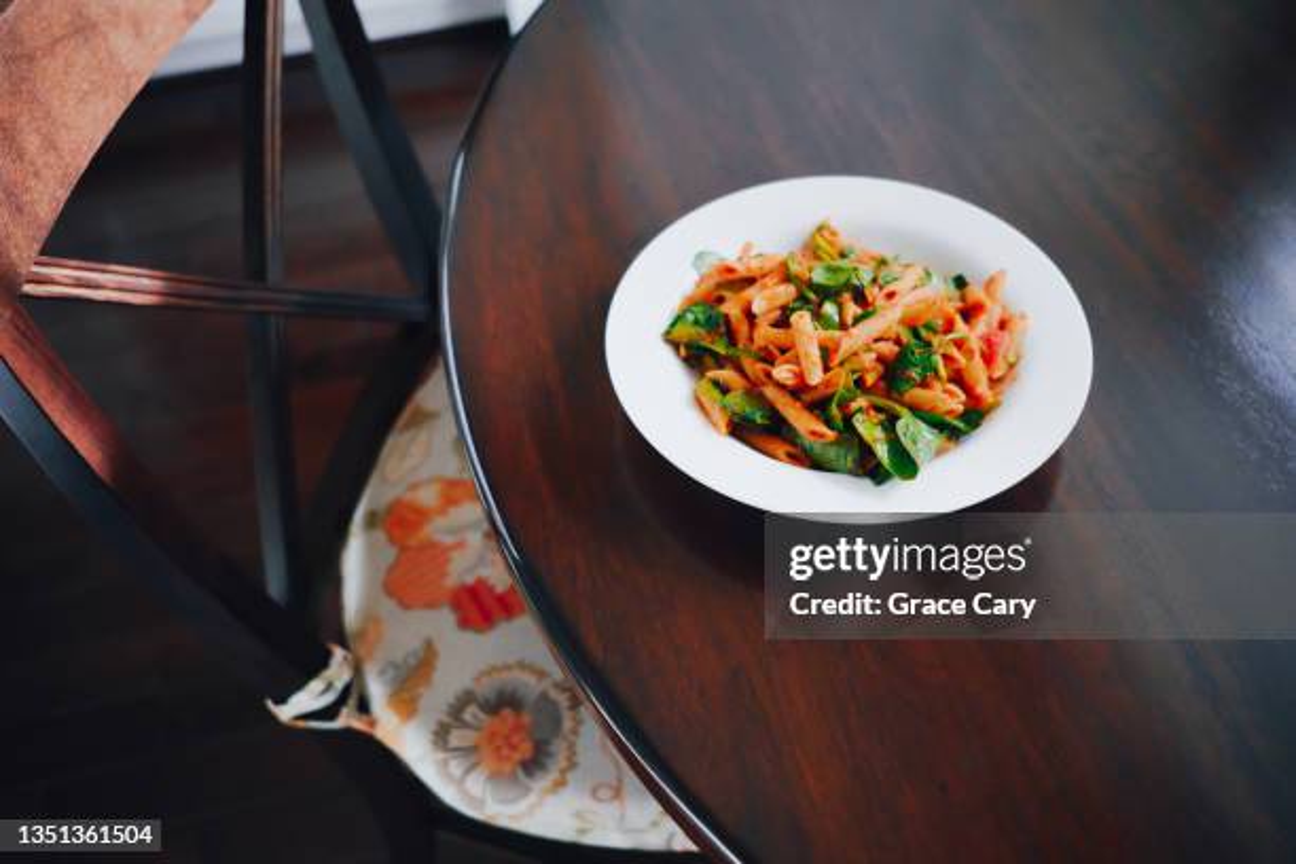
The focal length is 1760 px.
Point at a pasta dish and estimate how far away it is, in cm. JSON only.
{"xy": [843, 354], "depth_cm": 99.2}
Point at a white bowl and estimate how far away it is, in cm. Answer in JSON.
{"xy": [882, 231], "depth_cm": 108.9}
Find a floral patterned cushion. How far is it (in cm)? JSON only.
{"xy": [473, 655], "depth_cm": 120.7}
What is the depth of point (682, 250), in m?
1.077
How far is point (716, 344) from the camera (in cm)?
102.8
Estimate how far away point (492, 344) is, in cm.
107.5
